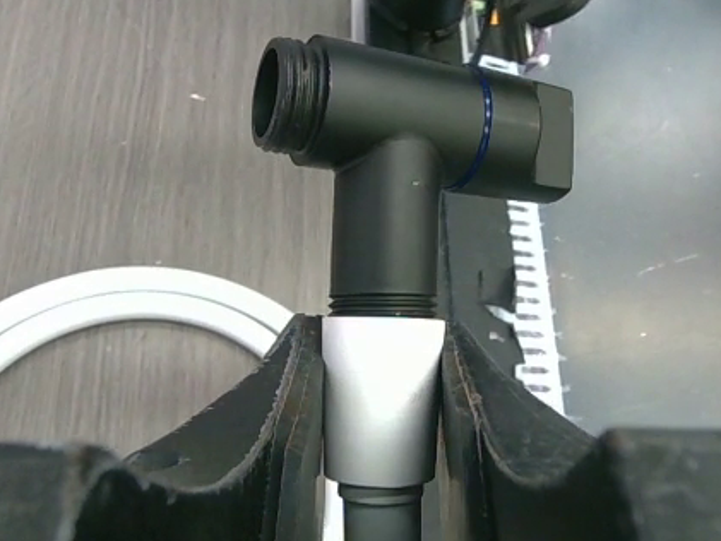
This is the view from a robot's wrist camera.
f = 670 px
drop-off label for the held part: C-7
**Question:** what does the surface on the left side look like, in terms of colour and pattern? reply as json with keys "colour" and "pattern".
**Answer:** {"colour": "grey-brown", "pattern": "fine streaky wood-like grain"}

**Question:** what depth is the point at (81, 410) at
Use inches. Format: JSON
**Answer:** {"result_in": 13.0}

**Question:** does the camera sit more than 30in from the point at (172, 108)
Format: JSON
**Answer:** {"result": false}

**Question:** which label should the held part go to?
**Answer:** the held part should go to C-7.

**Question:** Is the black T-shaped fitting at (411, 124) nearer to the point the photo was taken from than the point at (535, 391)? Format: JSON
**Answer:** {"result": true}

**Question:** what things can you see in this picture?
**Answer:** there's a black pipe-like fitting with a silver collar held between dark gripper fingers, a curved white tube or cable, and a grey surface with a black and white strip.

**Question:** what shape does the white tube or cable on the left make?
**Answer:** it bends round in a smooth arc.

